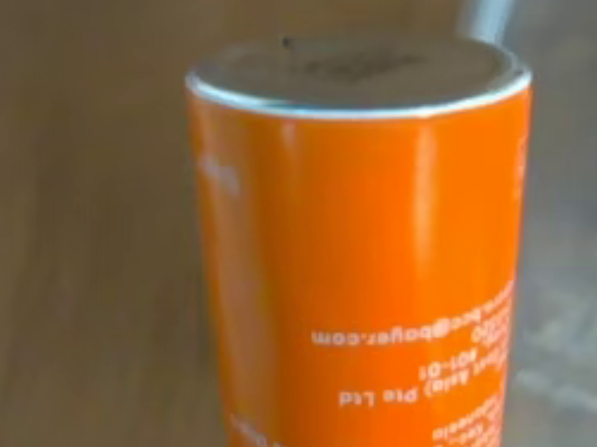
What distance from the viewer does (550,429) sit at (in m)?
0.277

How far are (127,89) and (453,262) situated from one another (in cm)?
25.5

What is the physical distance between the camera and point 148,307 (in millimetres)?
306

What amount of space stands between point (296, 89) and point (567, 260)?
0.230 metres

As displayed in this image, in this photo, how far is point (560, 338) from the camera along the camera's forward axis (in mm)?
273

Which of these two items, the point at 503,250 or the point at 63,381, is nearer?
the point at 503,250

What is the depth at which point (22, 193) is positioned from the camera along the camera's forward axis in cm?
31.2

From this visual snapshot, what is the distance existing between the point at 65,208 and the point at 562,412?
8.05 inches

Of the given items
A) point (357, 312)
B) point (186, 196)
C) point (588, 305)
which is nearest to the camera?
point (357, 312)

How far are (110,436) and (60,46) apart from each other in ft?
0.503

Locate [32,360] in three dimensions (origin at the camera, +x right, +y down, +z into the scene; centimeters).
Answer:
(-10.6, 5.5, 31.9)

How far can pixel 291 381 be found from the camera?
0.066 m

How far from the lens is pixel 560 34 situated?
0.263 meters

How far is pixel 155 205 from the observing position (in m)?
0.301

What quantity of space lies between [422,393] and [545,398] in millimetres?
232

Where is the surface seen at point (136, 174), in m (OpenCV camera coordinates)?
(-0.060, -0.018, 0.302)

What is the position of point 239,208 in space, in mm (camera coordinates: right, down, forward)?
(-5, -1, 63)

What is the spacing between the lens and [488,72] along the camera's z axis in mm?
65

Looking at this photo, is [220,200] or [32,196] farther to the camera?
[32,196]

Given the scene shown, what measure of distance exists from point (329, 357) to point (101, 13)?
0.262 m

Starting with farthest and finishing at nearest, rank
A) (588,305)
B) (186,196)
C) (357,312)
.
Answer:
(186,196) > (588,305) > (357,312)

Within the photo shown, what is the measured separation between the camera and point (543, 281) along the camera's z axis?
27.2 centimetres

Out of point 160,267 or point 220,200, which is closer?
point 220,200
